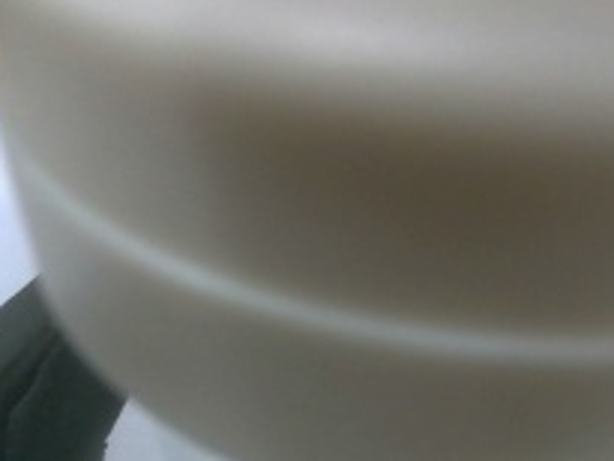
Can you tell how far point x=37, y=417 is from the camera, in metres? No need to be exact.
0.07
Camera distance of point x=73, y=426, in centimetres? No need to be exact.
7
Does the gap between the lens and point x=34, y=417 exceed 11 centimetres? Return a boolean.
False
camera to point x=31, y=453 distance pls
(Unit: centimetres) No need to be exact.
7
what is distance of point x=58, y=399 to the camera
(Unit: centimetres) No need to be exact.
7
